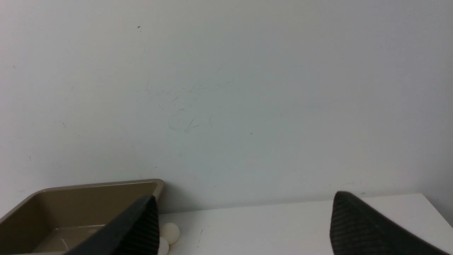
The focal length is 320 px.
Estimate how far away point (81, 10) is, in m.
0.586
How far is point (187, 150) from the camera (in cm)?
67.7
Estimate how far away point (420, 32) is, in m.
0.555
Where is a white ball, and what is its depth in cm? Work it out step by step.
Location: (168, 229)
Edge pixels: (163, 225), (177, 239)
Apparent size = √((177 − 163)² + (239 − 225)²) = 20 px
Actual size ≈ 3.9 cm
Depth = focal length × actual size / apparent size = 320 × 3.9 / 20 = 62.4 cm
